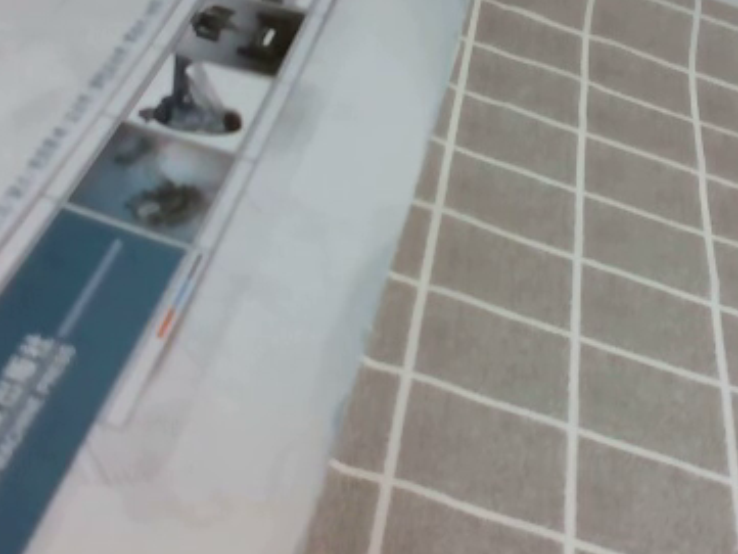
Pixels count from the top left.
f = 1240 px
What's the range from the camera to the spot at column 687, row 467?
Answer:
about 35.1 cm
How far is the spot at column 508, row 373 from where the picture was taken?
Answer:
about 35.8 cm
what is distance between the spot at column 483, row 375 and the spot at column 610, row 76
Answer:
about 20.0 cm
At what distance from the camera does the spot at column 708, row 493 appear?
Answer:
about 34.6 cm
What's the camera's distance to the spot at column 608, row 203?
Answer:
about 44.0 cm
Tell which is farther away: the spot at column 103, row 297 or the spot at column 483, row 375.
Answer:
the spot at column 483, row 375
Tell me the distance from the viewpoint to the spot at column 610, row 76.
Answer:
about 50.6 cm
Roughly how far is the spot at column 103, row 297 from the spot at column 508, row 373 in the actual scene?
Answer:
about 17.5 cm
